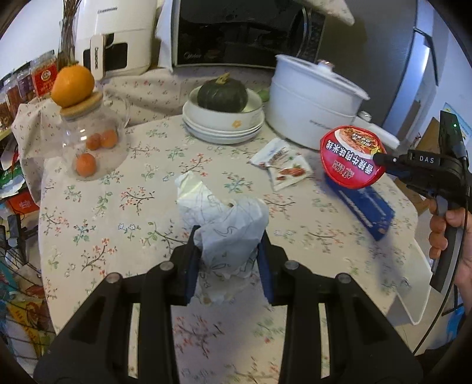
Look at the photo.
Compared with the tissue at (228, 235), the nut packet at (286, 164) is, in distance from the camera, farther.
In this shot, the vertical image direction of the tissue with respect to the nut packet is down.
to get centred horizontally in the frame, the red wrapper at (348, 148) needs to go left.
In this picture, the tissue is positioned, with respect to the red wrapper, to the left.
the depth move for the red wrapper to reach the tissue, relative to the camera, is closer
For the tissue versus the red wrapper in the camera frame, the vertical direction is down.
